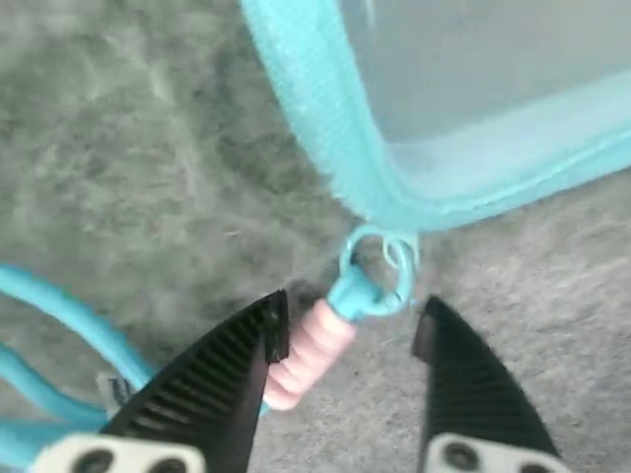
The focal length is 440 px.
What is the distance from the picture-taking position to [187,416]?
3.32 inches

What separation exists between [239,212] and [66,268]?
0.050m

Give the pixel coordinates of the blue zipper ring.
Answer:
(377, 268)

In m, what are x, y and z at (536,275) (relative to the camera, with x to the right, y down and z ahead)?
(0.067, 0.012, 0.141)

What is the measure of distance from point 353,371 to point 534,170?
8.7cm

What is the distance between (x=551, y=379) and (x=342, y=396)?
8.0 cm

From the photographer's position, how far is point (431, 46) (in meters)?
0.101

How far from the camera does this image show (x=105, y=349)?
12.9 cm

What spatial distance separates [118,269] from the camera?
0.403ft

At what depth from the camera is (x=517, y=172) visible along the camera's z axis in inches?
4.71

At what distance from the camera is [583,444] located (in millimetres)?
199

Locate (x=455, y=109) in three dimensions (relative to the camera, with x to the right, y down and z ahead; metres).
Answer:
(0.032, -0.031, 0.109)

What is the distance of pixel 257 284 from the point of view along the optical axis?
13.1 cm

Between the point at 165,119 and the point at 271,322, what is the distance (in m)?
0.057

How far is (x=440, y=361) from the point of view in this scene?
0.334 ft

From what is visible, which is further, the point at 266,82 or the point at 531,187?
the point at 531,187

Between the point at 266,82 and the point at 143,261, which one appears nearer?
the point at 266,82

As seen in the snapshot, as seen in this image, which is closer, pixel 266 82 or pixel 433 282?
pixel 266 82
